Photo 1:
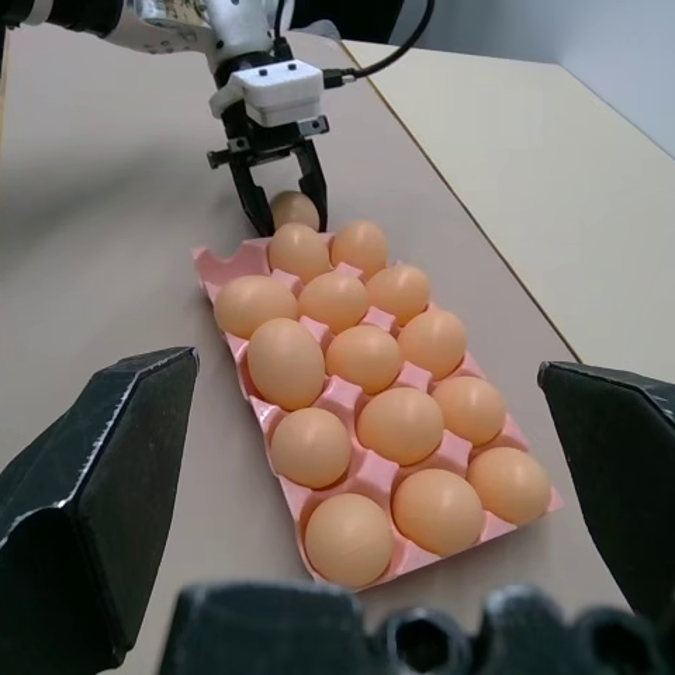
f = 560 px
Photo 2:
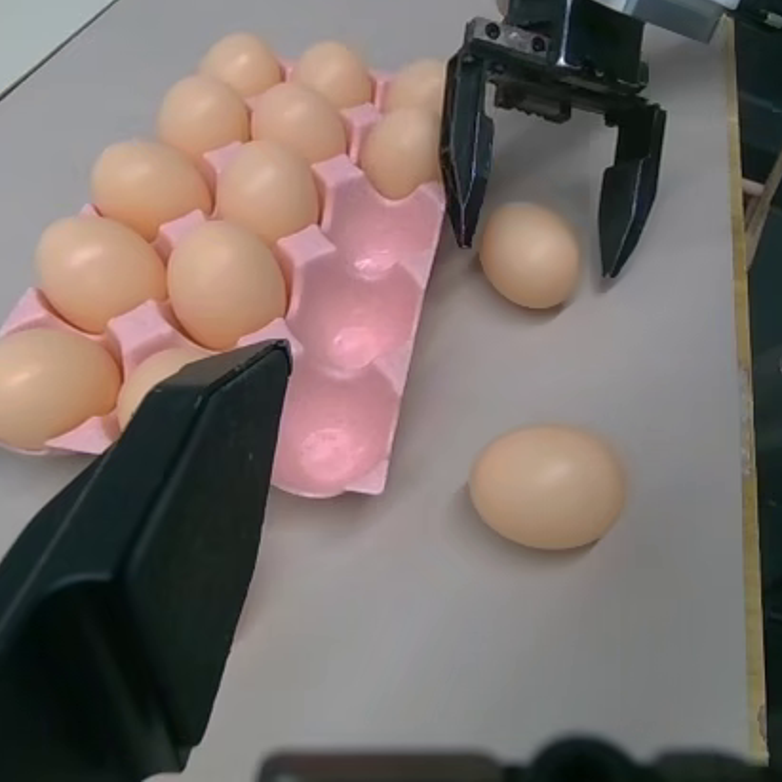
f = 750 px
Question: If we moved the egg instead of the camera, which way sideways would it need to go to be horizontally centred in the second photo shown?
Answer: left

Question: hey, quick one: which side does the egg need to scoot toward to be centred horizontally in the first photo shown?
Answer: left

